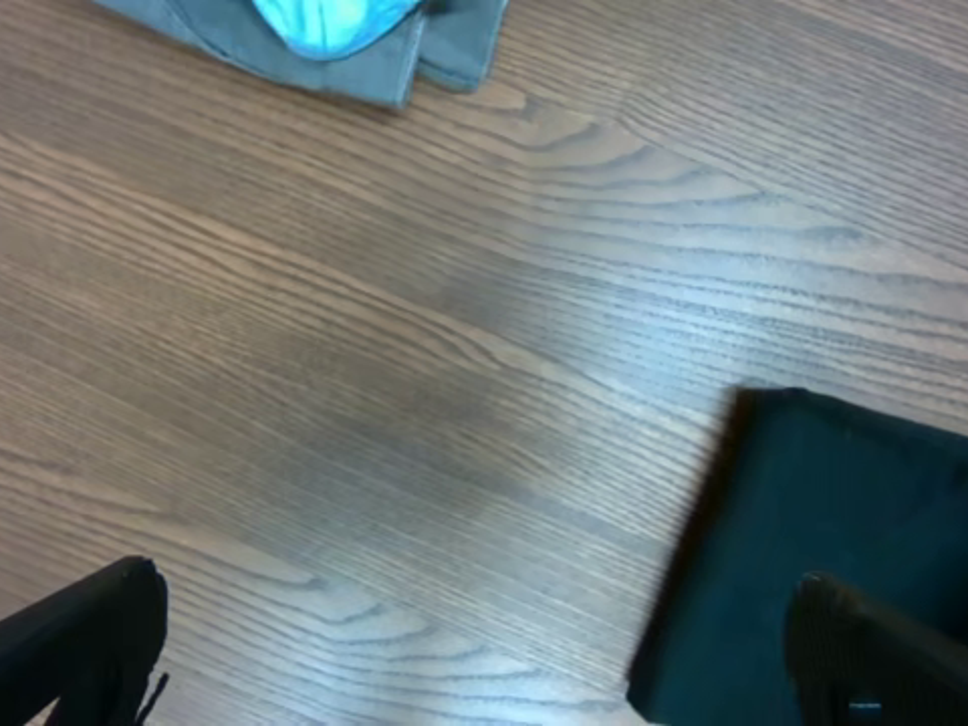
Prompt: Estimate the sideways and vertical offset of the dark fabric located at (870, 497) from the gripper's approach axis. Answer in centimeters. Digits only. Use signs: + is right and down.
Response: [20.2, 13.8]

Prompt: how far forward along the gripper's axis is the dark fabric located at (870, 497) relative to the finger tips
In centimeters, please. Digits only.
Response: 20.2

